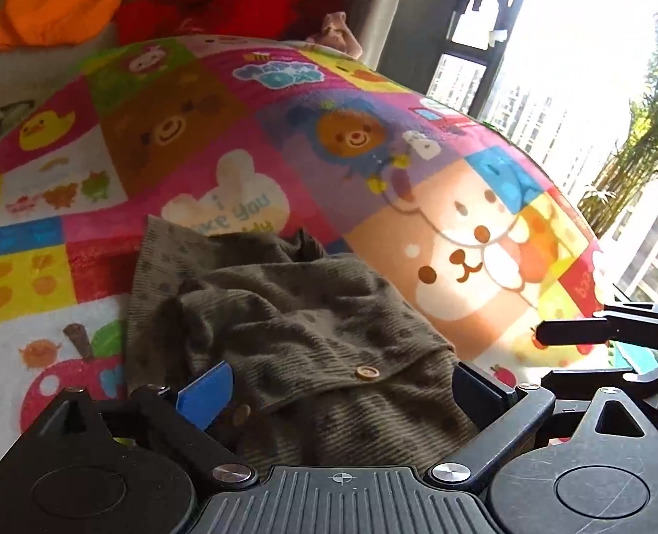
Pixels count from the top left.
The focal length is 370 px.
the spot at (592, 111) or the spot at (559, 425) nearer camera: spot at (559, 425)
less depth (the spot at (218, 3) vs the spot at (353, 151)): spot at (353, 151)
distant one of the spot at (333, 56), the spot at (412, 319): spot at (333, 56)
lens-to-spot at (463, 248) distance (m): 0.418
